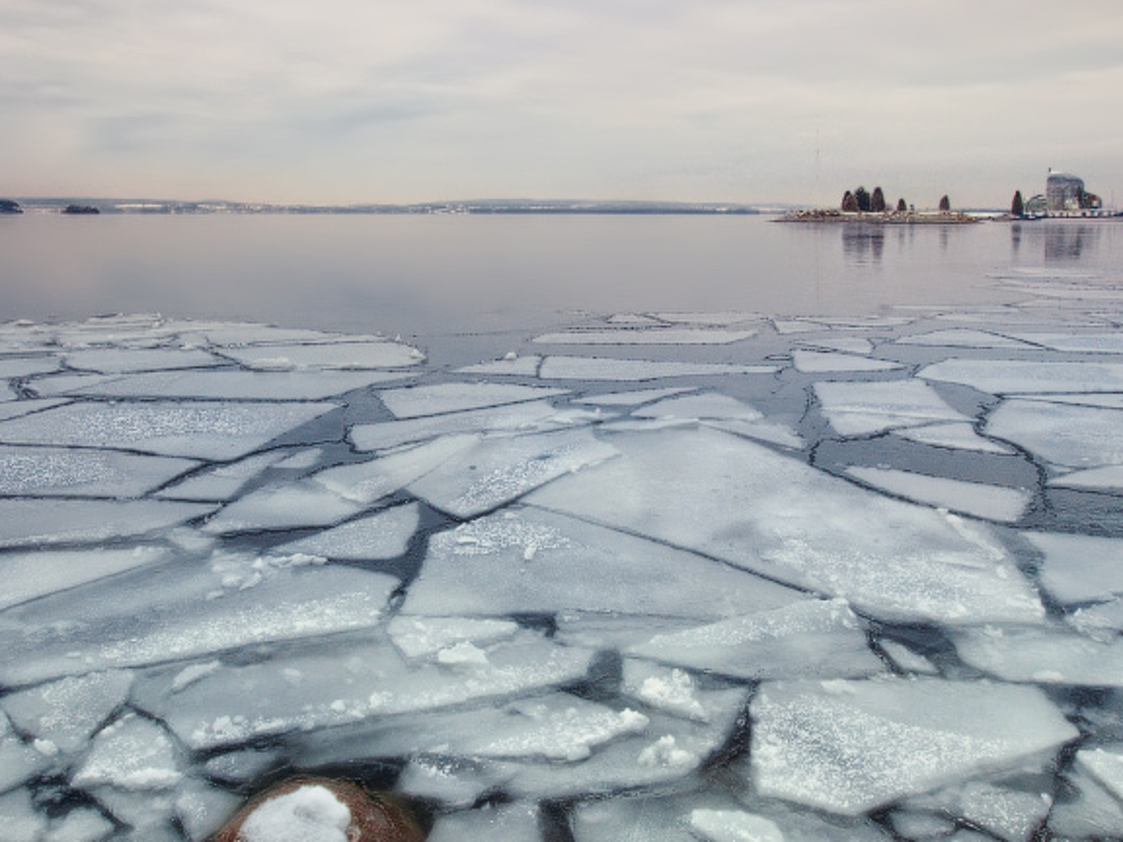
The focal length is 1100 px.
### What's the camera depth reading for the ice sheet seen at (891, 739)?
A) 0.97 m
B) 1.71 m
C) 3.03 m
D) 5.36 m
C)

